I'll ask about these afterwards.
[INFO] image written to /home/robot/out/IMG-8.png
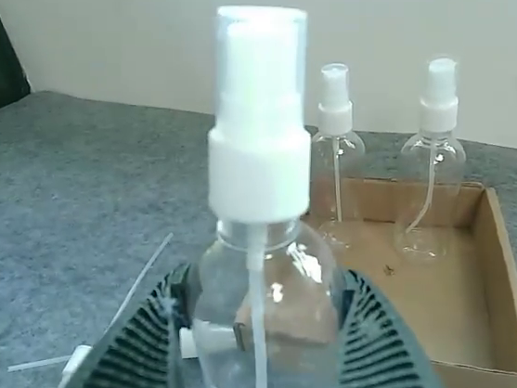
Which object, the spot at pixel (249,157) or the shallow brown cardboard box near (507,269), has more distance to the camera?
The shallow brown cardboard box near (507,269)
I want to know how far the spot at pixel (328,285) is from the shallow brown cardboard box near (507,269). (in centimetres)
19 centimetres
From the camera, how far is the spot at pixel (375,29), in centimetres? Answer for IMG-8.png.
41 centimetres
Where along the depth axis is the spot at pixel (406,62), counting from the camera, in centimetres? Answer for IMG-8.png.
42 centimetres
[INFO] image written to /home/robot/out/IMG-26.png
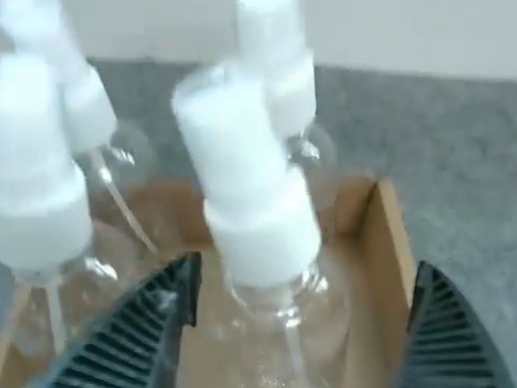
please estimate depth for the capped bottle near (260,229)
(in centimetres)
9 centimetres
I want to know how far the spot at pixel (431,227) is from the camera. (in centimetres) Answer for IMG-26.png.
24 centimetres
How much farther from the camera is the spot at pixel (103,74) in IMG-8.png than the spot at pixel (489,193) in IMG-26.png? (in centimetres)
38 centimetres
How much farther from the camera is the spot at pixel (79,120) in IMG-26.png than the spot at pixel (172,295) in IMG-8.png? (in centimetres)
3 centimetres
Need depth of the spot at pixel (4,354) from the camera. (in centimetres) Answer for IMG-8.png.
29 centimetres
